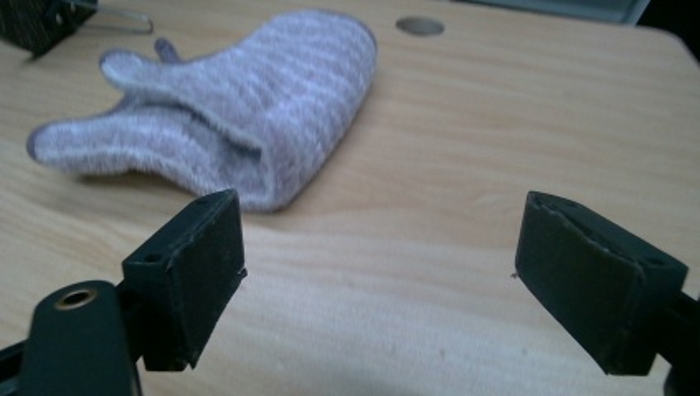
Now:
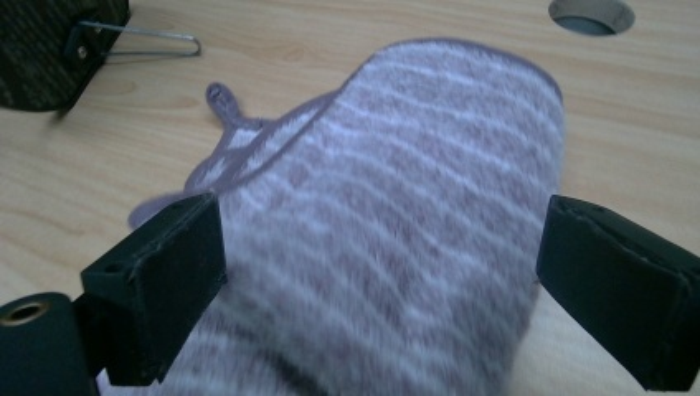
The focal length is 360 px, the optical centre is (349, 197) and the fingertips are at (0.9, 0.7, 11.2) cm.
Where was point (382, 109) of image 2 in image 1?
[269, 42]
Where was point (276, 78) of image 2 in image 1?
[208, 46]
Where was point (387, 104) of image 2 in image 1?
[272, 39]
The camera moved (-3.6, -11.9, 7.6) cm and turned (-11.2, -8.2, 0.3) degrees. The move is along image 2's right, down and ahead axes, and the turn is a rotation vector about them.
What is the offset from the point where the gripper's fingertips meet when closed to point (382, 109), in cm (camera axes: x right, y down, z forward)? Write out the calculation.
Same point in image 1: (269, 42)
Lens distortion: small
With the camera's turn undone = (269, 42) rotated by (11.2, 8.2, -0.3) degrees = (315, -45)
Shift in y = -45 - 109 = -154 px
Pixels from centre = -45 - 197 = -242 px
Depth = (focal length × move down - pixels from centre × move ahead) / shift = (360 × (-11.9) - (-242) × 7.6) / (-154) = (-4284 - (-1839.2)) / (-154) = -2444.8 / (-154) = 15.9 cm
Right of the camera = (x - centre x) × depth / focal length = (382 - 349) × 15.9 / 360 = 1.5 cm
Down from the camera = (y - centre y) × depth / focal length = (109 - 197) × 15.9 / 360 = -3.9 cm
Offset = (right, down, depth) - fingertips = (1.5, -3.9, 15.9) - (0.9, 0.7, 11.2) = (0.6, -4.6, 4.7) cm
Is that point where the fingertips would close? no
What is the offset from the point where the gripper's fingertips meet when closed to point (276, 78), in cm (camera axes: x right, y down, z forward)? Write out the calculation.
Same point in image 1: (208, 46)
Lens distortion: small
With the camera's turn undone = (208, 46) rotated by (11.2, 8.2, -0.3) degrees = (252, -35)
Shift in y = -35 - 78 = -113 px
Pixels from centre = -35 - 197 = -232 px
Depth = (focal length × move down - pixels from centre × move ahead) / shift = (360 × (-11.9) - (-232) × 7.6) / (-113) = (-4284 - (-1763.2)) / (-113) = -2520.8 / (-113) = 22.3 cm
Right of the camera = (x - centre x) × depth / focal length = (276 - 349) × 22.3 / 360 = -4.5 cm
Down from the camera = (y - centre y) × depth / focal length = (78 - 197) × 22.3 / 360 = -7.4 cm
Offset = (right, down, depth) - fingertips = (-4.5, -7.4, 22.3) - (0.9, 0.7, 11.2) = (-5.4, -8.1, 11.1) cm
Is that point where the fingertips would close? no
